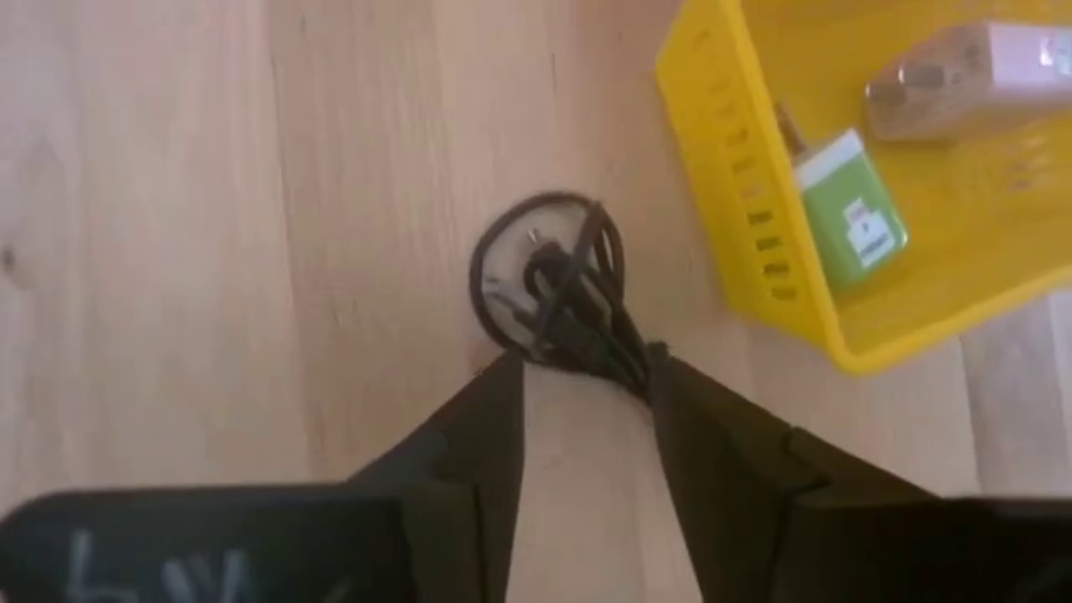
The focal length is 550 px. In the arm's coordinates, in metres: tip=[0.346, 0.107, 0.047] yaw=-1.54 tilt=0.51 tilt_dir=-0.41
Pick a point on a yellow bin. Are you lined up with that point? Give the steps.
Yellow bin: pixel (999, 170)
Spot straight below the gripper: (524, 382)
Offset right in the image ~ 0.185 m
Offset up in the image ~ 0.078 m
Image right, in the arm's axes = (cos(yaw), sin(yaw)) = (cos(-1.54), sin(-1.54)) = (0.031, -1.000)
Image up, in the arm's axes = (-sin(yaw), cos(yaw)) = (1.000, 0.031)
Move = offset right * image right + offset up * image up = 0.185 * (0.031, -1.000) + 0.078 * (1.000, 0.031) = (0.084, -0.183) m
Goal = tip + move = (0.346, 0.107) + (0.084, -0.183) = (0.430, -0.076) m
Distance to move = sqrt(0.084**2 + (-0.183)**2) = 0.201 m
Lined up (within 0.02 m)? 0.201 >= 0.02, so no
